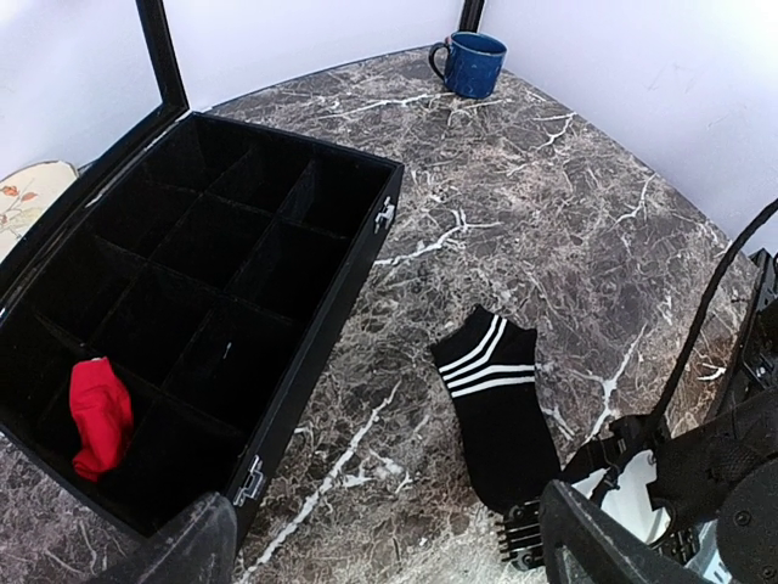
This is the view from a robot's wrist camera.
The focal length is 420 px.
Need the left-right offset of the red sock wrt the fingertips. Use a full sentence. The off-center distance of the red sock from the gripper centerline is 19cm left.
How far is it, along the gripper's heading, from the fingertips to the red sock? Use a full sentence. Depth-wise, along the approach, the red sock lies in front of the fingers by 12cm.
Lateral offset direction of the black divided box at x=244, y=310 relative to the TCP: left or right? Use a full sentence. In the photo, the black divided box is found to the left of the gripper.
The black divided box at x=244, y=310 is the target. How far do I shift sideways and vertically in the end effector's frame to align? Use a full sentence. The alignment correction needed for the black divided box at x=244, y=310 in the end effector's frame is 10cm left and 4cm down.
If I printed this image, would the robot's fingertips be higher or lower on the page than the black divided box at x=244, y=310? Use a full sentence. The robot's fingertips are lower in the image.
